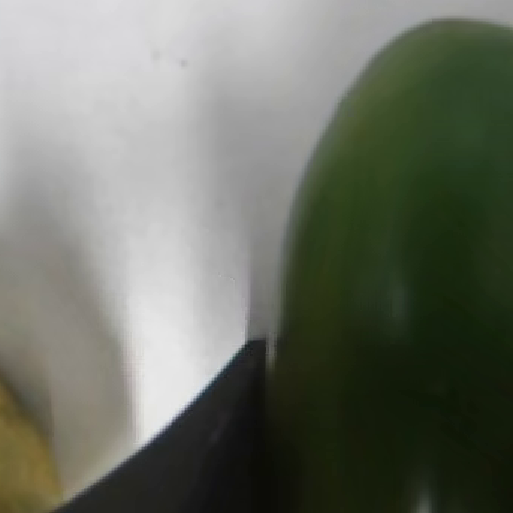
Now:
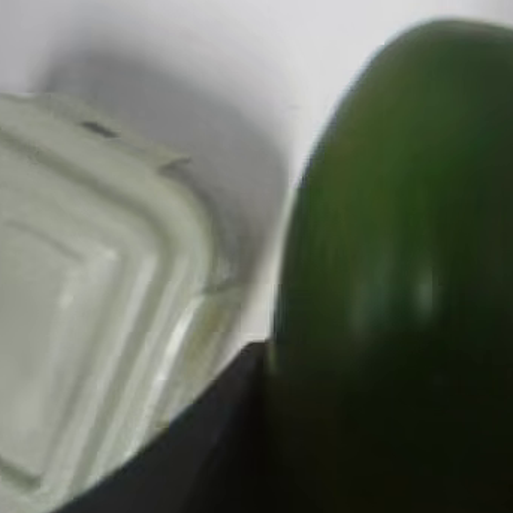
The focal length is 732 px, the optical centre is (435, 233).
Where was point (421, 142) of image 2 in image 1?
moved
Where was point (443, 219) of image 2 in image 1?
moved
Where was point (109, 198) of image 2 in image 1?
out of view
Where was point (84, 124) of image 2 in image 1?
out of view
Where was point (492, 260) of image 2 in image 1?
moved
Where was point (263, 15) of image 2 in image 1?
out of view
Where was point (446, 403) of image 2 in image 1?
moved
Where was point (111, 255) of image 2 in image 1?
out of view
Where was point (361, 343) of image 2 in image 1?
moved
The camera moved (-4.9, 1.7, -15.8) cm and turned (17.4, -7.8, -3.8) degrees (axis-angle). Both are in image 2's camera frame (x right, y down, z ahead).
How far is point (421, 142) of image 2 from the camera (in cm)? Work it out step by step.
Same point in image 1: it moved, so can't triangulate
Depth ~ 8.8 cm
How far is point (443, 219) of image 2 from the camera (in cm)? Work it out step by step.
Same point in image 1: it moved, so can't triangulate
Depth ~ 8.6 cm
